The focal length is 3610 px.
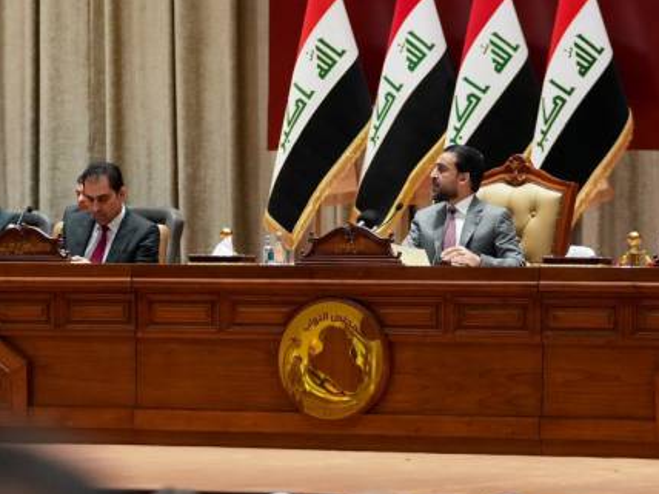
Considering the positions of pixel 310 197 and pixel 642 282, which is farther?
pixel 310 197

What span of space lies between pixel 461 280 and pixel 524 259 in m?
1.42

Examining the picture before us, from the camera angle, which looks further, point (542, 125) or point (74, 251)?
point (542, 125)

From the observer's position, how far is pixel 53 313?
1399 cm

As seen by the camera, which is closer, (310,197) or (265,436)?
(265,436)

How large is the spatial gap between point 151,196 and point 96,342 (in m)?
9.86

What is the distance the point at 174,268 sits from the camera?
45.6 feet

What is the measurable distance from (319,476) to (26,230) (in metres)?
2.87

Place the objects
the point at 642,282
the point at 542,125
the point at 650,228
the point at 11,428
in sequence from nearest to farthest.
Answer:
the point at 11,428 < the point at 642,282 < the point at 542,125 < the point at 650,228

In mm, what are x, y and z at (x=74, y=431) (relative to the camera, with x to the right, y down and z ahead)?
(-975, 707, 13811)

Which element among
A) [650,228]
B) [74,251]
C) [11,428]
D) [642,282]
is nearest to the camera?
[11,428]

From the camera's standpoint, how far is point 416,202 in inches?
796

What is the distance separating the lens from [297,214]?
1904 cm

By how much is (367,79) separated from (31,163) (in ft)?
13.7

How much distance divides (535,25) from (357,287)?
6.94m

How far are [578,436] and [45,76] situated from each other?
11.6 meters

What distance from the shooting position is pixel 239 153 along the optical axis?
23.7 meters

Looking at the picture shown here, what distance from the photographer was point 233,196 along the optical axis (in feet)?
77.1

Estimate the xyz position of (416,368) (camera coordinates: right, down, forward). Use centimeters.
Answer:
(32, 45, 1342)

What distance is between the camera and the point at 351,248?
1363 cm

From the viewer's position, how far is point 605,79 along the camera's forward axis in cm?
1894

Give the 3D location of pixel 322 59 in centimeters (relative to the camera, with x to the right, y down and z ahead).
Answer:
(-4, -101, 1940)

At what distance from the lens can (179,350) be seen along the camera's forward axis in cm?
1383
